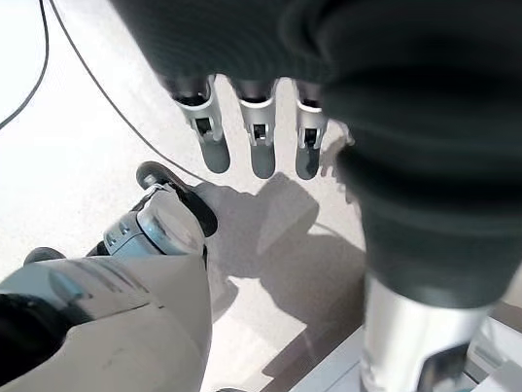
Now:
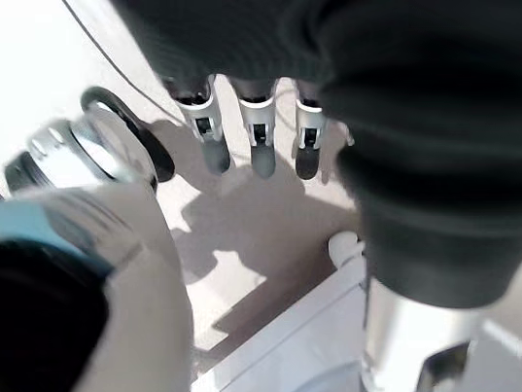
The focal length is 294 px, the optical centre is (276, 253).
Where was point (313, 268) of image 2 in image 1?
[354, 307]
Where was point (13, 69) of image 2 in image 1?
[81, 159]
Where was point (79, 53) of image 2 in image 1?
[134, 139]
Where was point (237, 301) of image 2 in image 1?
[285, 345]
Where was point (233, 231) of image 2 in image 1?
[274, 276]
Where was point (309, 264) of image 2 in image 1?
[351, 300]
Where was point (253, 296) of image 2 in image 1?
[298, 339]
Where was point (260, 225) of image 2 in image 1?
[298, 267]
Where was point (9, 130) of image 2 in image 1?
[79, 209]
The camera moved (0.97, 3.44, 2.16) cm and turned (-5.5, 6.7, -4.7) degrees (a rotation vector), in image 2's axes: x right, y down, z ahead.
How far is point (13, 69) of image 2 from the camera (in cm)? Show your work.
Match in image 1: (81, 159)
Lens distortion: too large to triangulate
Depth ≈ 50.8 cm
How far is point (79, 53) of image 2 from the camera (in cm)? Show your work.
Match in image 1: (134, 139)
Lens distortion: too large to triangulate
Depth ≈ 52.3 cm
